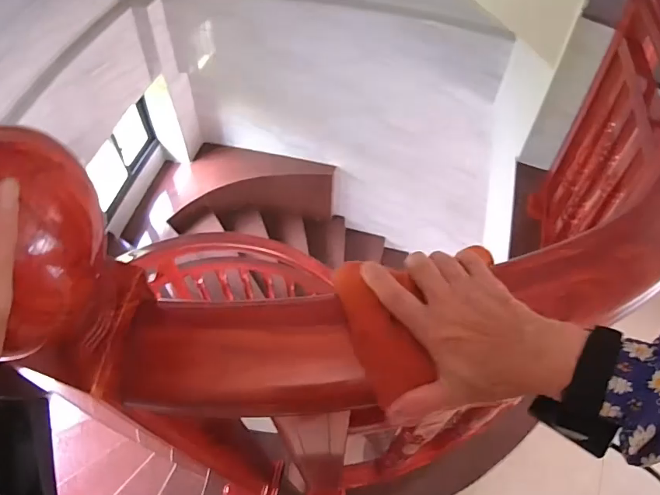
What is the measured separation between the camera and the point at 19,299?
0.21m

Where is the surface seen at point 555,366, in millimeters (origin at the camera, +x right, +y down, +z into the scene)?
(144, 74, 275)

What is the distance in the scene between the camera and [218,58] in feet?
12.48

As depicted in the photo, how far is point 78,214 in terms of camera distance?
9.34 inches

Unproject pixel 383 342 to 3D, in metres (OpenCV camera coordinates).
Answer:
(0.039, 0.069, 0.345)

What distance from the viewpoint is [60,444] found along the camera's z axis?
1.77 meters

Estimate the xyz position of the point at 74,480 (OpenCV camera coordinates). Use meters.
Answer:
(-1.045, 0.890, 1.548)

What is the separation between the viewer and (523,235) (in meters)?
1.55

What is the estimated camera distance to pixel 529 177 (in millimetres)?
1715

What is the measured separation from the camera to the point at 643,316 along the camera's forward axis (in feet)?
4.56

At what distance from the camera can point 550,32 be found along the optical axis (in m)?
1.31

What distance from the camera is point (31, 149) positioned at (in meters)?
0.22
